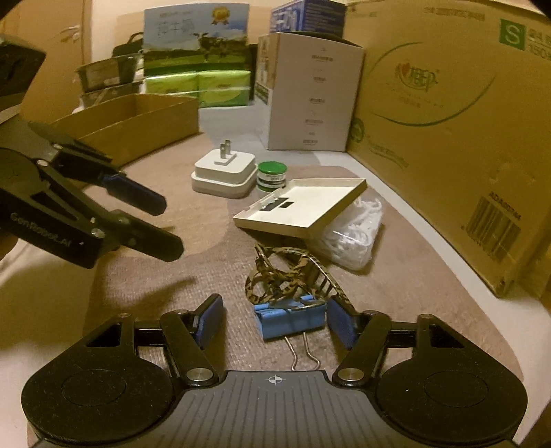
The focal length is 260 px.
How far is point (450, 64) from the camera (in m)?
0.172
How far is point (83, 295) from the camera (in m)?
0.151
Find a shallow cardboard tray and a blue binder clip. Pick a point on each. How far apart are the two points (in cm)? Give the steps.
Shallow cardboard tray: pixel (316, 201), depth ≈ 20.9 cm
Blue binder clip: pixel (288, 316), depth ≈ 14.4 cm
Offset across the image ≈ 8.0 cm
Depth offset = 20.9 − 14.4 = 6.5 cm
Distance = √(offset across the image² + depth offset²) = √(8.0² + 6.5²) = 10.3 cm
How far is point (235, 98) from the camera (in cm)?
57.1
